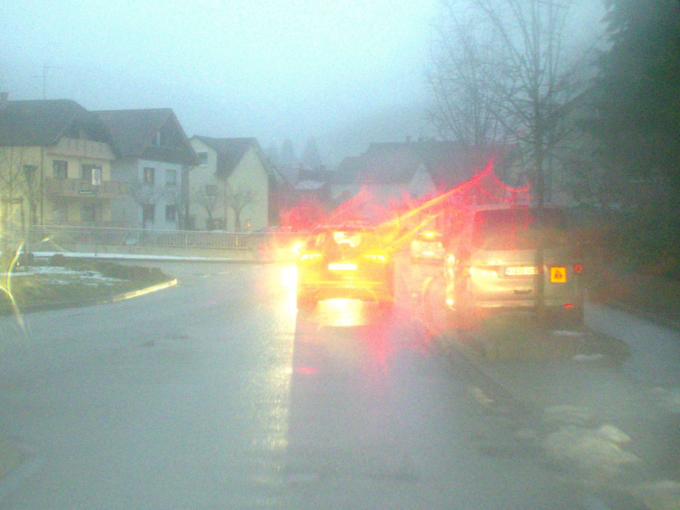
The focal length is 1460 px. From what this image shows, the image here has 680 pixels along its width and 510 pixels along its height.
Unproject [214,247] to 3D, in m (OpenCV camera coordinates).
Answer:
(-4.89, -0.30, 56.90)

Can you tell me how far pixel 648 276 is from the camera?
26.0 m

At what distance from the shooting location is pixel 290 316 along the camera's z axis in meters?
26.4

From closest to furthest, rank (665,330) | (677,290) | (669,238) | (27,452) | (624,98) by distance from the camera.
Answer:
(27,452) → (624,98) → (665,330) → (677,290) → (669,238)

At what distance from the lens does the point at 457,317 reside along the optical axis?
21267 mm

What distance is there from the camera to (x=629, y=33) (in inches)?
676

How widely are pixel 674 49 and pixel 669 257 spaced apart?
1380 cm

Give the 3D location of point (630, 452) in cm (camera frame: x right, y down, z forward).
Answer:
(193, 131, 979)

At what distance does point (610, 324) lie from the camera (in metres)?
21.2

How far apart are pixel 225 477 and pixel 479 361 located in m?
8.66

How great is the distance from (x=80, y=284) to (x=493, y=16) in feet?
59.8

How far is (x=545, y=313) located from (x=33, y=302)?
11.1 m

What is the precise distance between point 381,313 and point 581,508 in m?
18.3

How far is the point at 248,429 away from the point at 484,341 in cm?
813

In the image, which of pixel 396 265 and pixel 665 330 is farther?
pixel 396 265

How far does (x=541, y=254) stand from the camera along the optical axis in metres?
21.1

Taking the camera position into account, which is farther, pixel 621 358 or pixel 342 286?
pixel 342 286

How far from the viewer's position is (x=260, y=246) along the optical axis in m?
57.1

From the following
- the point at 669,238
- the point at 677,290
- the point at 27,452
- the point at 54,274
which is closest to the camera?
the point at 27,452

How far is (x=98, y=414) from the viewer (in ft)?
38.0

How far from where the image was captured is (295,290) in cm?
2647

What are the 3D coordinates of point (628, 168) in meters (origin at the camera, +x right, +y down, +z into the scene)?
(3.40, -1.02, 17.33)

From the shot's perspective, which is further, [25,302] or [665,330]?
[25,302]
